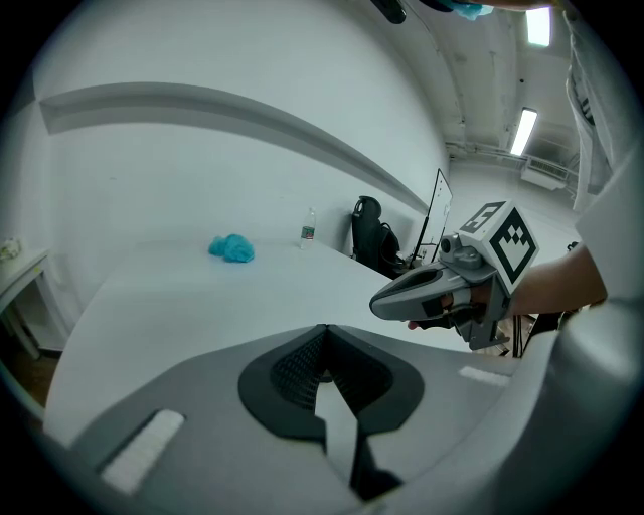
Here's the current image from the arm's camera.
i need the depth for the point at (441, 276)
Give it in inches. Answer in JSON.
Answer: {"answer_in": 5.5}
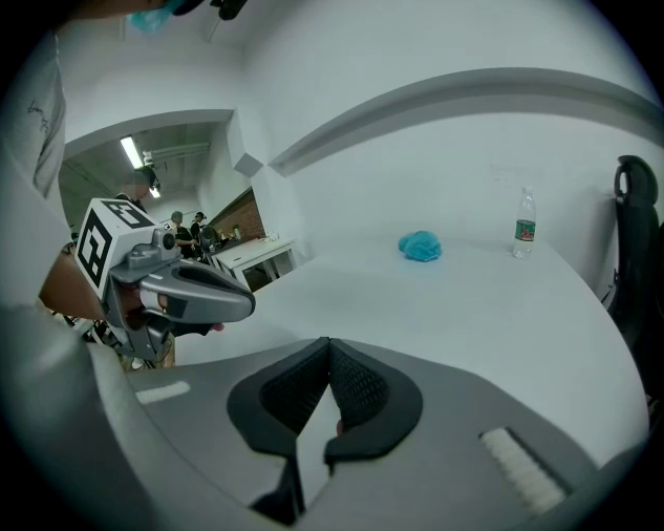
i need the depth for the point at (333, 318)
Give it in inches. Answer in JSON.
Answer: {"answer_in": 13.7}
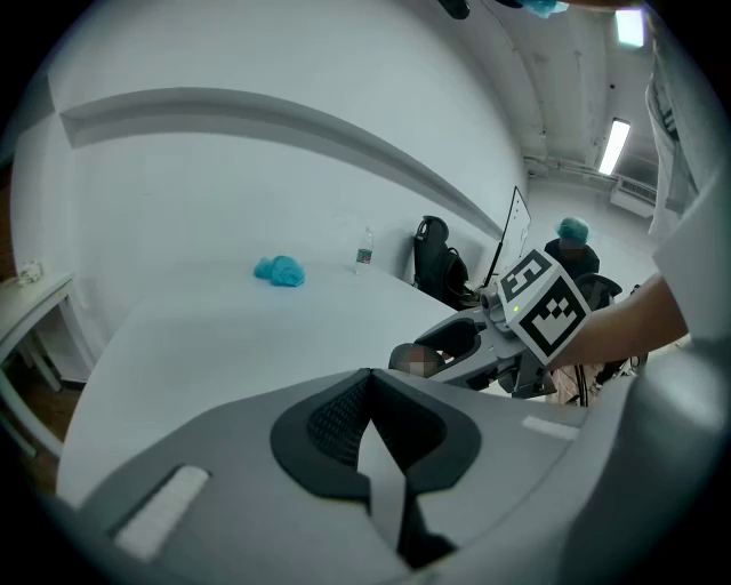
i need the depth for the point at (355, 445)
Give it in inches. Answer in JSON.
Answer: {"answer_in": 3.1}
